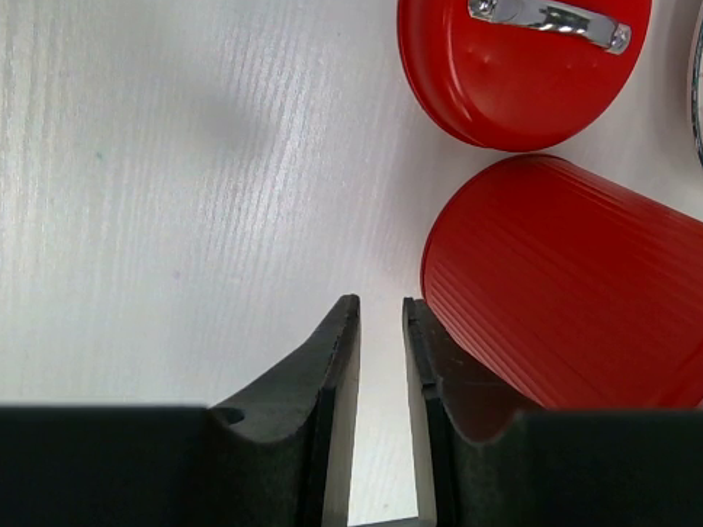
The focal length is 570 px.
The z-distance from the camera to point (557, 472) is 3.2 centimeters.
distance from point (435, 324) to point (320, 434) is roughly 5.7 centimeters
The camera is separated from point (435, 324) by 12.1 centimeters.
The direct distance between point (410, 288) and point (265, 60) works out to 12.2 centimeters.
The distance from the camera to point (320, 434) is 6.8 centimeters.
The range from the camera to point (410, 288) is 26.9 centimeters.
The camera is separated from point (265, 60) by 20.3 centimeters.
